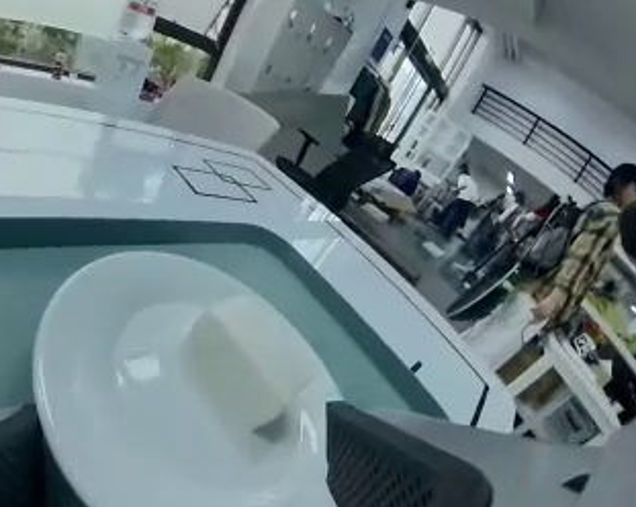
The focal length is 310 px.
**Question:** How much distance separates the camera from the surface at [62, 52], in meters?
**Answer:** 1.685

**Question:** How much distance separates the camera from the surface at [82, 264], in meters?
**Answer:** 0.138

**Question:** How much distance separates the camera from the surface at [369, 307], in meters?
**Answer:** 0.334

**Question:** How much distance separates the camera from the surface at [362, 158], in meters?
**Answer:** 2.729

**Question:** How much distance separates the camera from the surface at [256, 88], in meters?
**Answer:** 2.651

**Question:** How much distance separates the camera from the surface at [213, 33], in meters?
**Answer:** 2.675

